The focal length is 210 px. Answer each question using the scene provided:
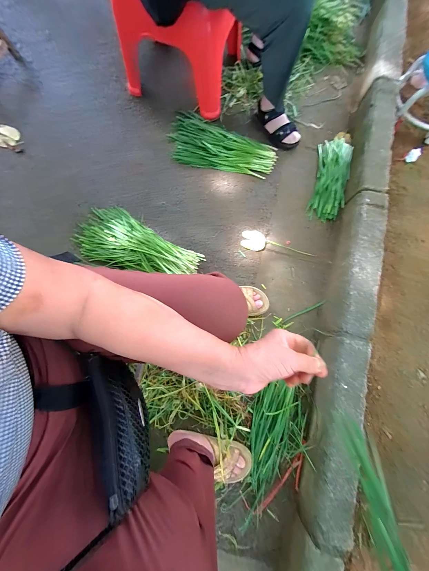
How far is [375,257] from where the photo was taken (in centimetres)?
67.5

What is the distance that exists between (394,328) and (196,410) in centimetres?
73.7

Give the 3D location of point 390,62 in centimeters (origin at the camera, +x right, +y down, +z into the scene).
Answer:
(66.9, -84.5, 81.0)

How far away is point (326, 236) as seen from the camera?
81.7cm

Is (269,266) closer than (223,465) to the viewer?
No

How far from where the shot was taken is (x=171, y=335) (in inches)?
9.64

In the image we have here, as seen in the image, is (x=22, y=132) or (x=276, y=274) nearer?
(x=276, y=274)

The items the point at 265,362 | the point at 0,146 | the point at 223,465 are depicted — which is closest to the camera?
the point at 265,362

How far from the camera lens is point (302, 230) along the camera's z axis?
821 millimetres

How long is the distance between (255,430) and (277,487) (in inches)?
7.21

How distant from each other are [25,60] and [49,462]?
1.57 metres

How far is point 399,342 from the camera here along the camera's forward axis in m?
0.74

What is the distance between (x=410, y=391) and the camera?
2.320 feet

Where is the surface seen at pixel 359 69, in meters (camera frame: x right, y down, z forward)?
(0.663, -0.986, 0.975)

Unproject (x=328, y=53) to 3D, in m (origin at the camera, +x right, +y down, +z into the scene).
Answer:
(0.519, -1.057, 0.971)

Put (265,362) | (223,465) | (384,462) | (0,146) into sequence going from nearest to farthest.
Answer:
(265,362), (223,465), (384,462), (0,146)

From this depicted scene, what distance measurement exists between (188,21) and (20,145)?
30.32 inches

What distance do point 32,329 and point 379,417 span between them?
3.110 ft

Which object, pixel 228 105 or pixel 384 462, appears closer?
pixel 384 462

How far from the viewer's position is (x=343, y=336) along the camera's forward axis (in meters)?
0.63

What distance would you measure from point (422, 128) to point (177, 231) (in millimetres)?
1128

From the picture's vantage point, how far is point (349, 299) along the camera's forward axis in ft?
2.12

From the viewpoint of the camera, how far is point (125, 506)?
0.24 m
